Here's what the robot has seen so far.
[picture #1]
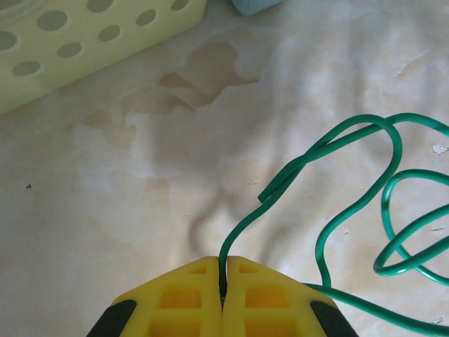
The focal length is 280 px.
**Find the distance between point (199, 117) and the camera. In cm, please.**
12.3cm

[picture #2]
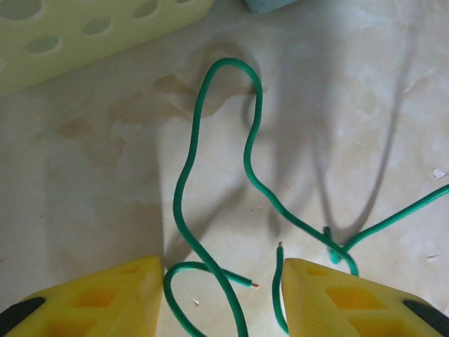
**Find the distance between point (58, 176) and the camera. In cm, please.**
8.9cm

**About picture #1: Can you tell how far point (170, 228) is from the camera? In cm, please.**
11.3cm

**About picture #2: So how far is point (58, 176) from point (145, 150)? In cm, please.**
2.9cm

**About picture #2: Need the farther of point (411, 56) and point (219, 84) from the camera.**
Point (411, 56)

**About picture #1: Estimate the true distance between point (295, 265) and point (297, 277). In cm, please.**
0.5cm

